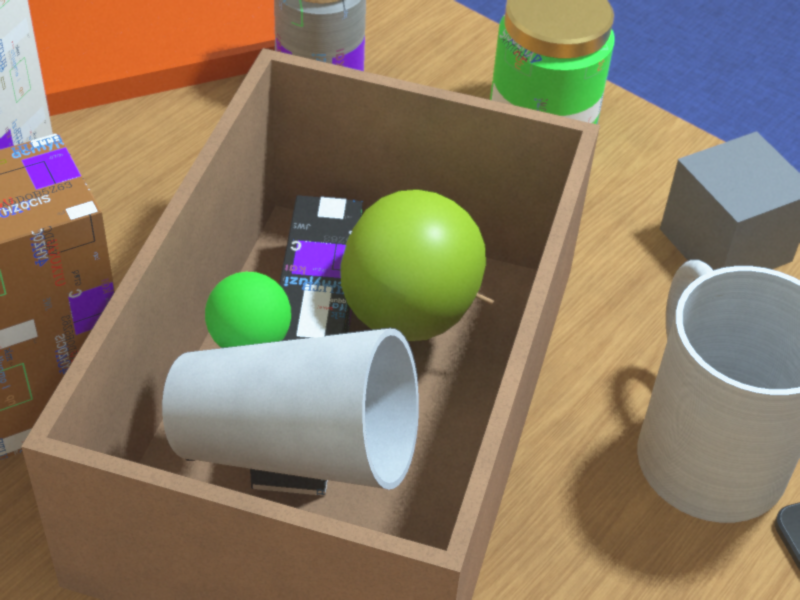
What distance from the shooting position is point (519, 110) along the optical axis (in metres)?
0.77

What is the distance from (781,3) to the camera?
2.29 m

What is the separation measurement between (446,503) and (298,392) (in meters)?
0.15

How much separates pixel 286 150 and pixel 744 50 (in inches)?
60.12

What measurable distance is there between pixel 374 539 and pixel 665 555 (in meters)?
0.21

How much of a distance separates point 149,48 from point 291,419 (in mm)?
449

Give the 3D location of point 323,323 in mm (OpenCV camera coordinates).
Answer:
(-42, 13, 755)

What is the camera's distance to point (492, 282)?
0.84 m

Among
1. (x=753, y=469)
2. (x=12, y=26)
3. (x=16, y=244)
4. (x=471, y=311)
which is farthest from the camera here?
(x=471, y=311)

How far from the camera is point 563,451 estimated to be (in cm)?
76.1

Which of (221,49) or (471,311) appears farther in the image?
(221,49)

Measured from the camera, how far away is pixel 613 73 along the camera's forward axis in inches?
84.43

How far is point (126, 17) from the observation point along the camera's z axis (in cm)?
100.2

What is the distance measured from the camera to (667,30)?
7.302 feet

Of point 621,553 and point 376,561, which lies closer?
point 376,561

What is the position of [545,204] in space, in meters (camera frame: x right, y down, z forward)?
(0.086, -0.056, 0.808)

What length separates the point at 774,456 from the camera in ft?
2.27
